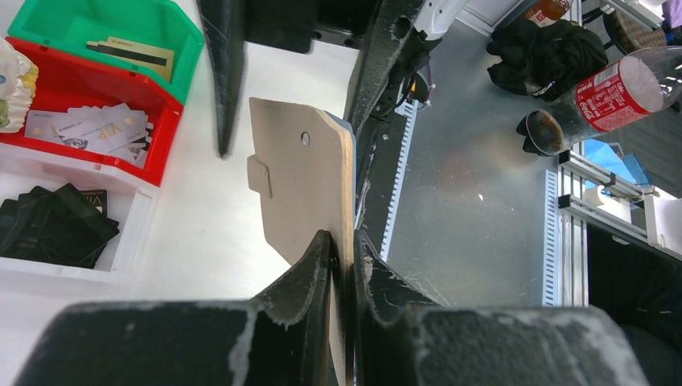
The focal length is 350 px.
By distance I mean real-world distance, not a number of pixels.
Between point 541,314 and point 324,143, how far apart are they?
0.351 ft

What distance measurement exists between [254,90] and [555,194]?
0.657m

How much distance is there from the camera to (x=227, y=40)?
15.4cm

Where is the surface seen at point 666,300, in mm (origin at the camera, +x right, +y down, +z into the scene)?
(761, 253, 821)

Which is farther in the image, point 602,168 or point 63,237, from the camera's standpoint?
point 602,168

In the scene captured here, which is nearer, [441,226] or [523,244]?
[441,226]

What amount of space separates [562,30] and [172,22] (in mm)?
813

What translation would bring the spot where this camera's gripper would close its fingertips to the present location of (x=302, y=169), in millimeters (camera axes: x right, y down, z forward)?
(-18, -30, 13)

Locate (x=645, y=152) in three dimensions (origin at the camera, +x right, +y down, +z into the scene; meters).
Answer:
(2.206, -0.309, 2.542)

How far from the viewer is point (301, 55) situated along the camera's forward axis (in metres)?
0.609

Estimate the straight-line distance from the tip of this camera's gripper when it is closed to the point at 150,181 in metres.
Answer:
0.364

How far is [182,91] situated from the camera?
474 millimetres

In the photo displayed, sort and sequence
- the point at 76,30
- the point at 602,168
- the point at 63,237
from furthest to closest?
1. the point at 602,168
2. the point at 76,30
3. the point at 63,237

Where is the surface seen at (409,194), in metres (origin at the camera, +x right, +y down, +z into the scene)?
(0.110, 0.000, 0.608)

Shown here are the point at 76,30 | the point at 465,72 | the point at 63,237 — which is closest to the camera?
the point at 63,237

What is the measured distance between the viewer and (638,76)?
1.815 ft

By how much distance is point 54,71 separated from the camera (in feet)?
1.340

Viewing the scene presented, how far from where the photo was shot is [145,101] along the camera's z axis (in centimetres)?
45.3

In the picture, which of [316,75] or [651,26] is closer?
[316,75]

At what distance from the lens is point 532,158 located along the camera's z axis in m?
0.762

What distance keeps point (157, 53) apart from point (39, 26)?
12.8 centimetres

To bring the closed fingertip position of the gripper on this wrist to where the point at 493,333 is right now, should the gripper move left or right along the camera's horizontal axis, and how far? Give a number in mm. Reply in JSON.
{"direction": "right", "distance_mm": 16}

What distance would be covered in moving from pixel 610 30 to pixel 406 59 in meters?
1.170

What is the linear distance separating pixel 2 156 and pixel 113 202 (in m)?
0.109

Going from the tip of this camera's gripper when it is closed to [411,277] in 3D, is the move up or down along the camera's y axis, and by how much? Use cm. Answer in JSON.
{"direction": "down", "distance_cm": 11.7}

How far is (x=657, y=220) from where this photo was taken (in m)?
0.799

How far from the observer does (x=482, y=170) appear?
692mm
